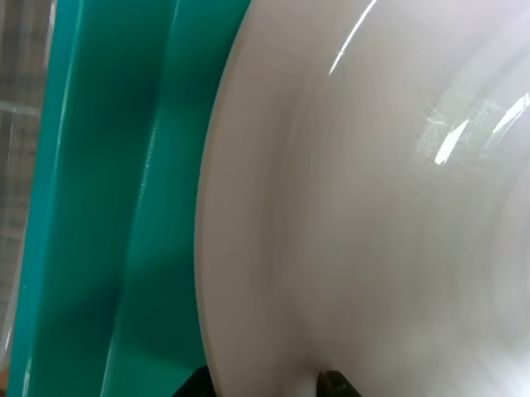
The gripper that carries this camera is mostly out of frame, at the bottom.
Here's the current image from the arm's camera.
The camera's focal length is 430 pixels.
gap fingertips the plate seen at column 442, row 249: 2 inches
